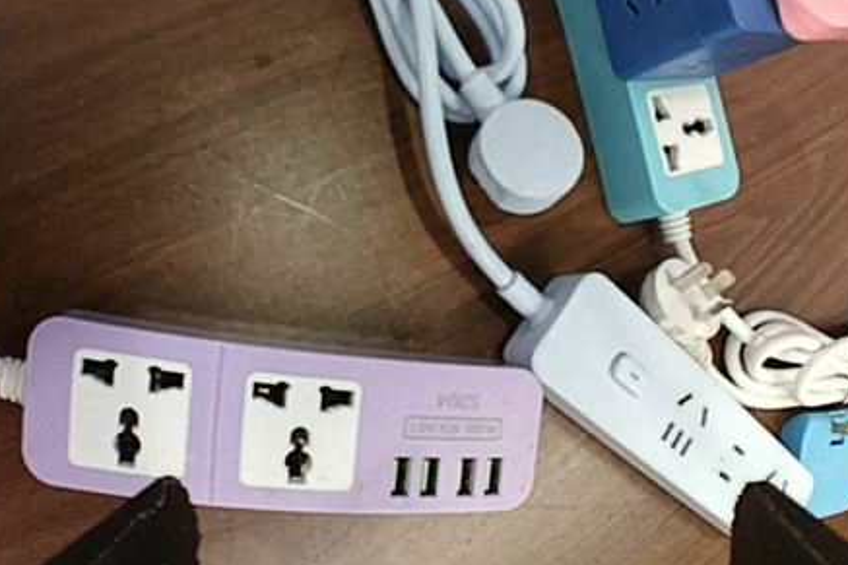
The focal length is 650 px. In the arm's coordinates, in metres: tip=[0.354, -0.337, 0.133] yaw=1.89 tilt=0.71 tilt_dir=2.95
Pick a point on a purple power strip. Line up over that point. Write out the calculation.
Purple power strip: at (260, 426)
Spot straight below the gripper: (338, 425)
Offset right in the image ≈ -0.022 m
Offset up in the image ≈ 0.000 m
Image right, in the arm's axes = (cos(yaw), sin(yaw)) = (cos(1.89), sin(1.89)) = (-0.314, 0.949)
Image up, in the arm's axes = (-sin(yaw), cos(yaw)) = (-0.949, -0.314)
Move = offset right * image right + offset up * image up = -0.022 * (-0.314, 0.949) + 0.000 * (-0.949, -0.314) = (0.007, -0.021) m
New position = tip + move = (0.354, -0.337) + (0.007, -0.021) = (0.361, -0.358) m
Distance to move = sqrt(0.007^2 + (-0.021)^2) = 0.022 m
Already lined up (within 0.02 m)? 0.022 >= 0.02, so no
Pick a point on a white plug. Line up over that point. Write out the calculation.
White plug: at (524, 158)
Spot straight below the gripper: (338, 425)
Offset right in the image ≈ 0.058 m
Offset up in the image ≈ 0.083 m
Image right, in the arm's axes = (cos(yaw), sin(yaw)) = (cos(1.89), sin(1.89)) = (-0.314, 0.949)
Image up, in the arm's axes = (-sin(yaw), cos(yaw)) = (-0.949, -0.314)
Move = offset right * image right + offset up * image up = 0.058 * (-0.314, 0.949) + 0.083 * (-0.949, -0.314) = (-0.097, 0.029) m
New position = tip + move = (0.354, -0.337) + (-0.097, 0.029) = (0.257, -0.308) m
Distance to move = sqrt((-0.097)^2 + 0.029^2) = 0.101 m
Already lined up (within 0.02 m)? 0.101 >= 0.02, so no
